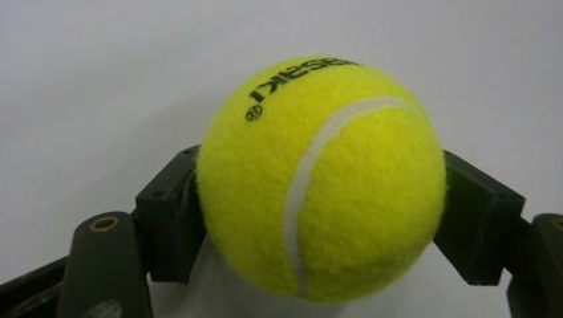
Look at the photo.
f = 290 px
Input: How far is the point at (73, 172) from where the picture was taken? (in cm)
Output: 10.8
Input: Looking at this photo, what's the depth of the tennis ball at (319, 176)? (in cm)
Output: 5.8
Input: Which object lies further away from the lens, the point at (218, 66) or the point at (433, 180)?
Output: point at (218, 66)
